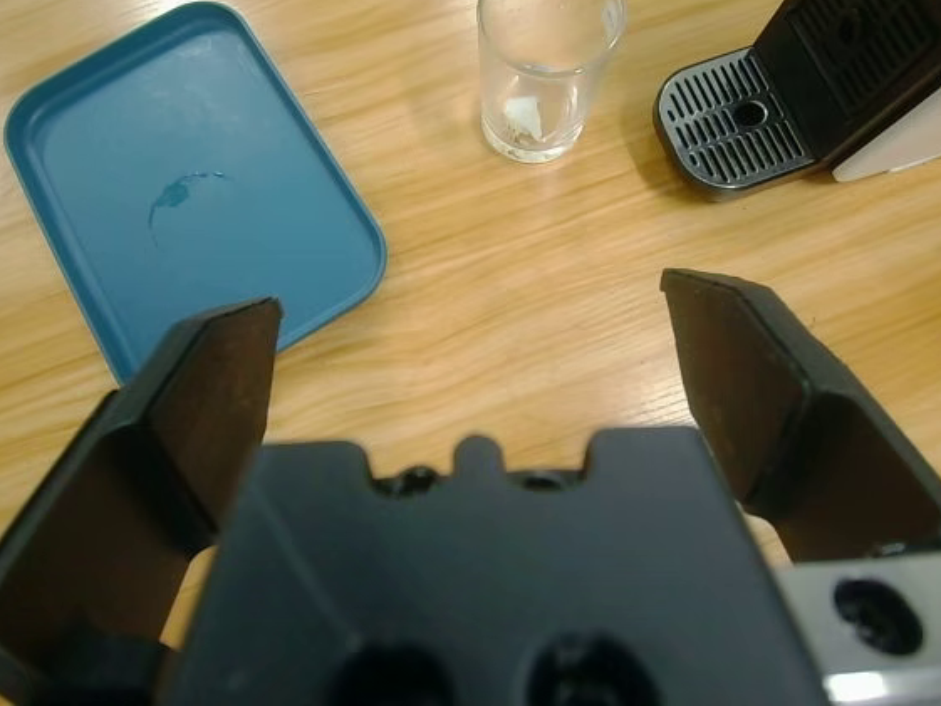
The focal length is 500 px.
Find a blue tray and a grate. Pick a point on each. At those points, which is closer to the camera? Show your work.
Blue tray: pixel (187, 190), depth ≈ 31.0 cm
Grate: pixel (861, 22), depth ≈ 23.0 cm
Compare the depths: 23.0 < 31.0
Closer to the camera: grate
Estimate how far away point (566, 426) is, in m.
0.283
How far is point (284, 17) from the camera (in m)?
0.337
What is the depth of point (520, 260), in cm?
30.3
